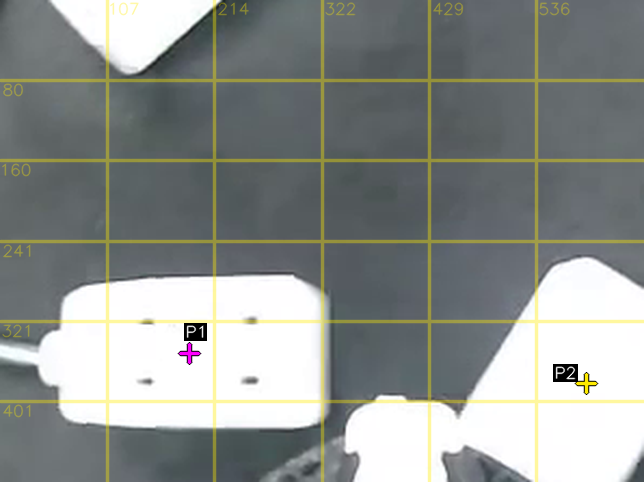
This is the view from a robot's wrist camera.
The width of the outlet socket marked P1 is 3.0 cm.
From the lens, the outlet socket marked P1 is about 19.1 cm away.
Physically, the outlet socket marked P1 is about 5.9 cm in length.
